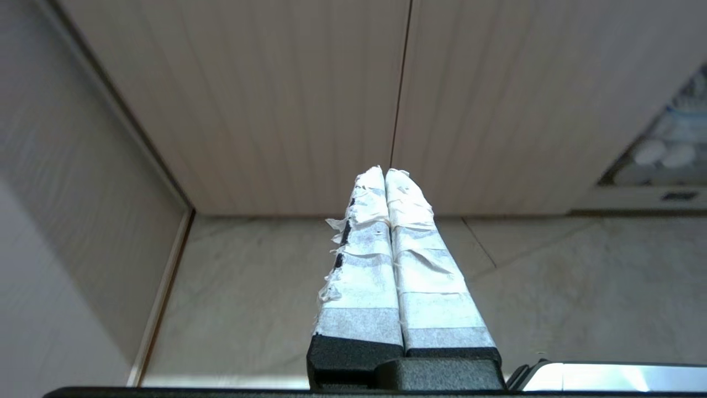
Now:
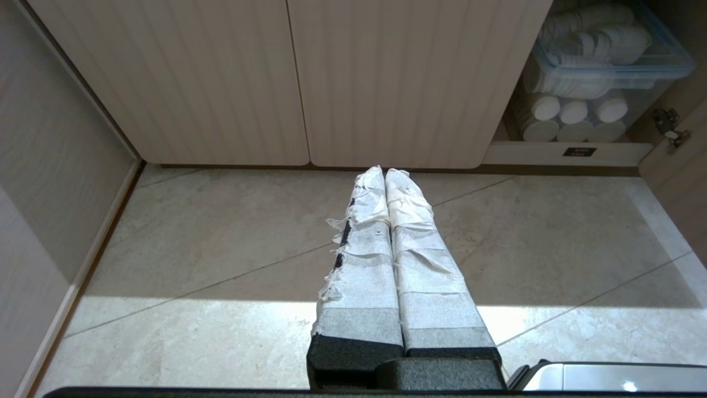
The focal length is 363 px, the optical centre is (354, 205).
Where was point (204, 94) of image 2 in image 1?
[282, 149]
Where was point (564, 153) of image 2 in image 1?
[663, 198]
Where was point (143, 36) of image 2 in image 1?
[226, 92]
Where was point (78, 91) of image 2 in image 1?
[135, 146]
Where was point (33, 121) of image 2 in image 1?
[96, 190]
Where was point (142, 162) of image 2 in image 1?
[193, 212]
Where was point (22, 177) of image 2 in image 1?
[87, 258]
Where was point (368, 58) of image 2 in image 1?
[481, 112]
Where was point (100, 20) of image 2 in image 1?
[178, 76]
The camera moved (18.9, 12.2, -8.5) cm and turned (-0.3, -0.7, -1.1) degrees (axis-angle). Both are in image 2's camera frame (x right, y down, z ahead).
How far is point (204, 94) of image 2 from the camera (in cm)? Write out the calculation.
Match in image 1: (282, 149)
Lens distortion: small
Corrected for the turn = (282, 149) rotated by (0.3, 0.7, 1.1) degrees = (288, 146)
Parallax in x = 288 - 204 = 84 px
Pixels from centre = 288 - 354 = -66 px
Depth = (focal length * move right - pixels from centre * move ahead) / parallax = (363 * 18.9 - (-66) * (-8.5)) / 84 = (6860.7 - 561) / 84 = 6299.7 / 84 = 75.0 cm
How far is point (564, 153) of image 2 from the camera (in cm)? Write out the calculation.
Match in image 1: (663, 198)
Lens distortion: small
Corrected for the turn = (663, 198) rotated by (0.3, 0.7, 1.1) degrees = (671, 202)
Parallax in x = 671 - 564 = 107 px
Pixels from centre = 671 - 354 = 317 px
Depth = (focal length * move right - pixels from centre * move ahead) / parallax = (363 * 18.9 - 317 * (-8.5)) / 107 = (6860.7 - (-2694.5)) / 107 = 9555.2 / 107 = 89.3 cm
